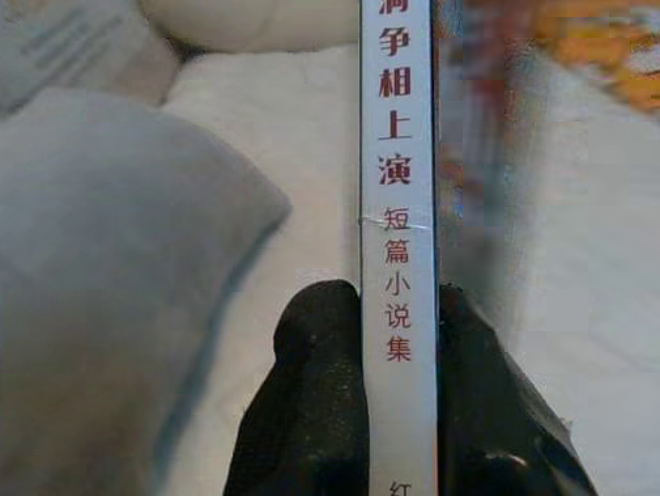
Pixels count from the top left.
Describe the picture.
A black two-fingered gripper holds a book upright with its white spine and Chinese lettering facing the camera, above a pale surface with a grey cushion-like object on the left.
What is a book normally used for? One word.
Reading
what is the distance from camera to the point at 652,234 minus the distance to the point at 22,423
0.260 metres
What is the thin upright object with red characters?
It is a book seen from its spine.
